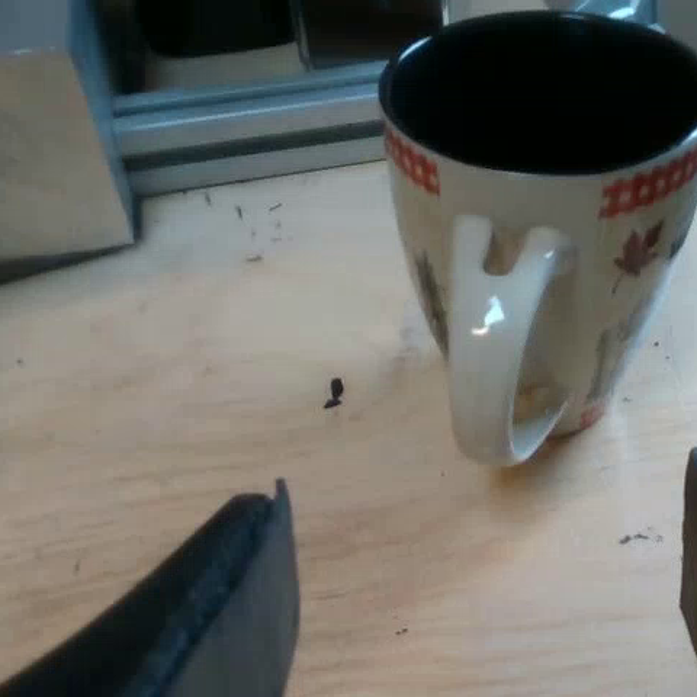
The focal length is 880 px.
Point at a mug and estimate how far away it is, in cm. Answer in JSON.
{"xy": [549, 218], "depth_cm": 19.2}
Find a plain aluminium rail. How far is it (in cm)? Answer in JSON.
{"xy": [244, 124], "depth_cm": 35.2}
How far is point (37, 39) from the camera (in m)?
0.290
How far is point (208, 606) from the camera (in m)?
0.084
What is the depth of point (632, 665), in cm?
21.1
